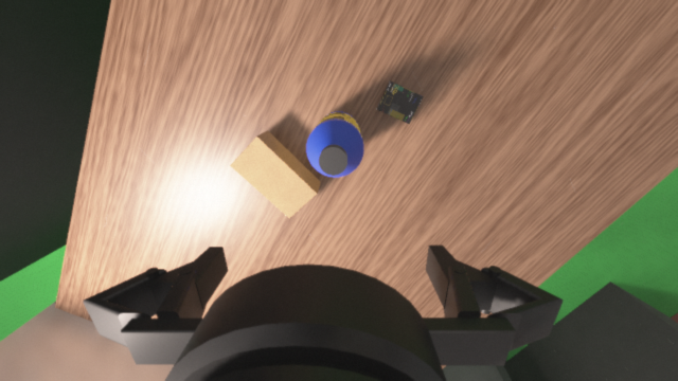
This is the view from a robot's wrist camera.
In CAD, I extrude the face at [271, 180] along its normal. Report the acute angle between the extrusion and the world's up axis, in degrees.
0 deg
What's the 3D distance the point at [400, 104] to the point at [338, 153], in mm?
183 mm
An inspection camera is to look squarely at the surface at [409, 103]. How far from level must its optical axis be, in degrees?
90 deg
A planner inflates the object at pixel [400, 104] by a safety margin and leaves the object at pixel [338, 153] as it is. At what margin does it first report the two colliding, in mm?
36 mm
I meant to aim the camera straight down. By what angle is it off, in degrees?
22 deg
